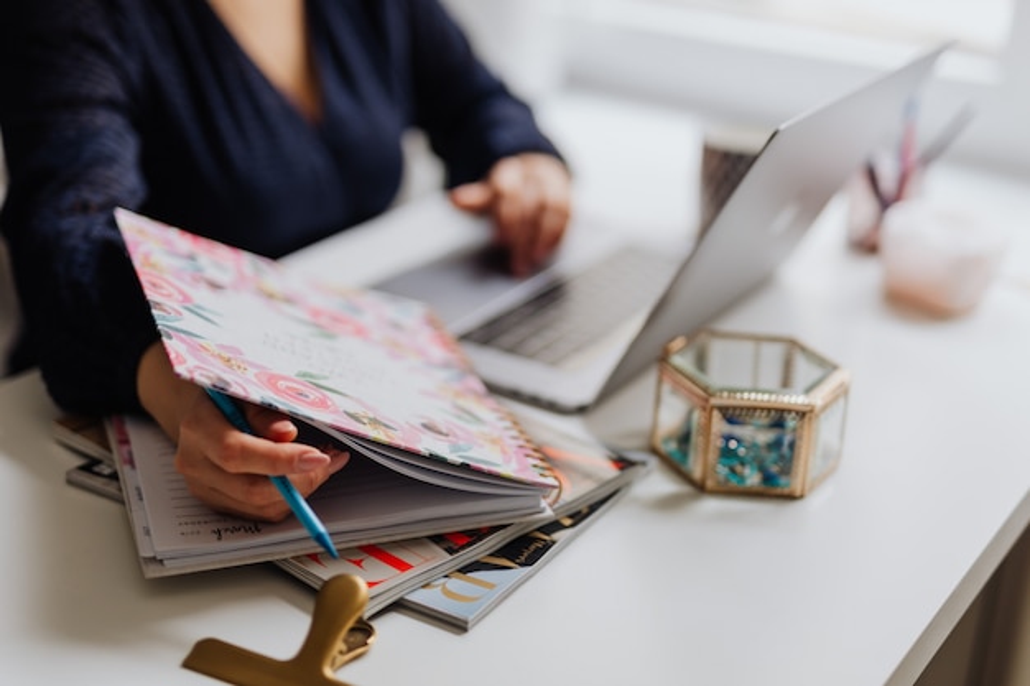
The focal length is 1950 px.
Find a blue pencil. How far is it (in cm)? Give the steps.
Position in the image: (278, 479)
Endpoints: (211, 389), (338, 558)
Size in pixels = √((338 - 211)² + (558 - 389)²) = 211 px
Physical size ≈ 9.8 cm
Distance = focal length · physical size / size in pixels = 1950 · 9.8 / 211 = 90.6 cm
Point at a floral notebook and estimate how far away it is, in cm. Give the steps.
Position in the image: (329, 361)
Endpoints: (115, 216), (553, 476)
Size in pixels = √((553 - 115)² + (476 - 216)²) = 509 px
Physical size ≈ 25.4 cm
Distance = focal length · physical size / size in pixels = 1950 · 25.4 / 509 = 97.3 cm
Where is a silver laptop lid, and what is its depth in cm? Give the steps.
Position in the image: (775, 209)
Endpoints: (601, 393), (937, 48)
Size in pixels = √((937 - 601)² + (393 - 48)²) = 482 px
Physical size ≈ 26.4 cm
Distance = focal length · physical size / size in pixels = 1950 · 26.4 / 482 = 106.8 cm
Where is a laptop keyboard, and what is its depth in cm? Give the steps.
Position in the image: (578, 308)
Endpoints: (464, 339), (677, 262)
Size in pixels = √((677 - 464)² + (339 - 262)²) = 226 px
Physical size ≈ 13.9 cm
Distance = focal length · physical size / size in pixels = 1950 · 13.9 / 226 = 119.9 cm
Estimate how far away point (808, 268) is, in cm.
127.0
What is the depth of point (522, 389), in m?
1.086
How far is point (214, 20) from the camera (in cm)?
129.6
